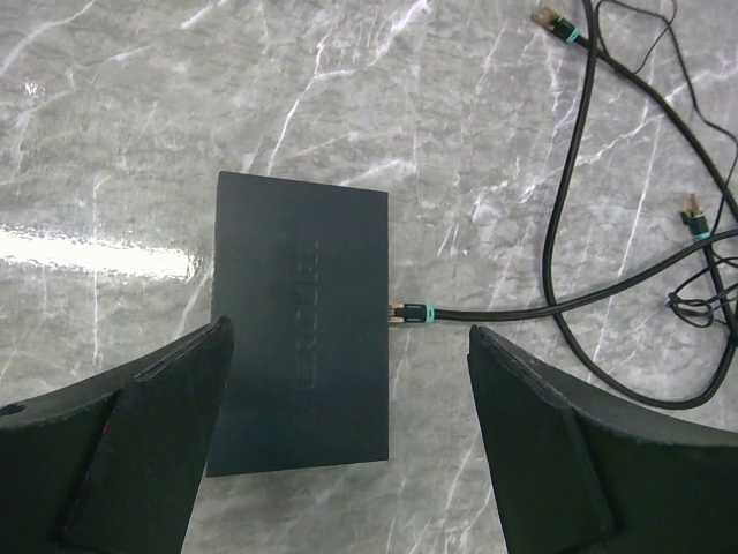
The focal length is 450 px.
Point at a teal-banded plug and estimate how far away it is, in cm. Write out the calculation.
Pixel: (400, 312)
Opposite edges: (389, 313), (434, 313)
Apparent size = 434 - 389 = 45 px
True size ≈ 3.0 cm
Depth = focal length × true size / apparent size = 450 × 3.0 / 45 = 30.0 cm
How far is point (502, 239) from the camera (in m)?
0.335
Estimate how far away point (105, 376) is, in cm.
9.6
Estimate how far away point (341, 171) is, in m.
0.295
